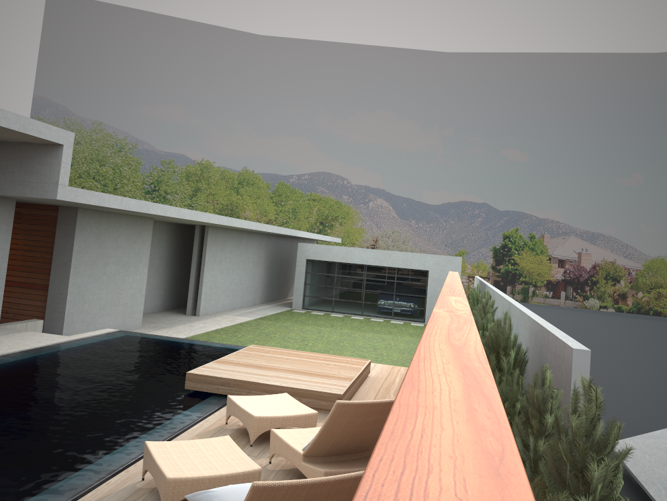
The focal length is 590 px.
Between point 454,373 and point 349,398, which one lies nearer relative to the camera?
point 454,373

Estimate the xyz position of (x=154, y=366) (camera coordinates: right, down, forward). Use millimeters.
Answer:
(-2637, 1696, 8926)

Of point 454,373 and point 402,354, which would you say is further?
point 402,354

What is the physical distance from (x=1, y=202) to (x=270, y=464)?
7.95 m

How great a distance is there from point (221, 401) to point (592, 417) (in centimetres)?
486

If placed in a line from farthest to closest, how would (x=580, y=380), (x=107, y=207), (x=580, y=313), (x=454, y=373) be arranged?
(x=580, y=313) → (x=107, y=207) → (x=580, y=380) → (x=454, y=373)

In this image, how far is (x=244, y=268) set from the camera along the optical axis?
23.5 m

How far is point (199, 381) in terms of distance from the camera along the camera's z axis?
7564 millimetres

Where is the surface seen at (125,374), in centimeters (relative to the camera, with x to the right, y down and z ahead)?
(-284, 168, 825)

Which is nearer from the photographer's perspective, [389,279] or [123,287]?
[123,287]

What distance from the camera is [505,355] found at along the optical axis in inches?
352

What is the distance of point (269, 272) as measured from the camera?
26595mm

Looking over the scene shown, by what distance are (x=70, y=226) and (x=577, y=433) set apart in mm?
11776

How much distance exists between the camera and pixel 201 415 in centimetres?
672

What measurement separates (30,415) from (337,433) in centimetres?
342

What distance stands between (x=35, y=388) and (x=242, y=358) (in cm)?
273

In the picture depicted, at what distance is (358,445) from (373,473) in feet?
15.4

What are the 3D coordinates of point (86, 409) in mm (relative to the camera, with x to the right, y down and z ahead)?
(-2662, 1699, 6551)

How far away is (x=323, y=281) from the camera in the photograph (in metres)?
25.1

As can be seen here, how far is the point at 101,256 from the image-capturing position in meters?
13.8

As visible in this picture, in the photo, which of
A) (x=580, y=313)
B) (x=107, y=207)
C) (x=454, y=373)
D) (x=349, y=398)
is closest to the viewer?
(x=454, y=373)

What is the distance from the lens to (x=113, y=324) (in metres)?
14.7

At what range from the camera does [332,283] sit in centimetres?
2506
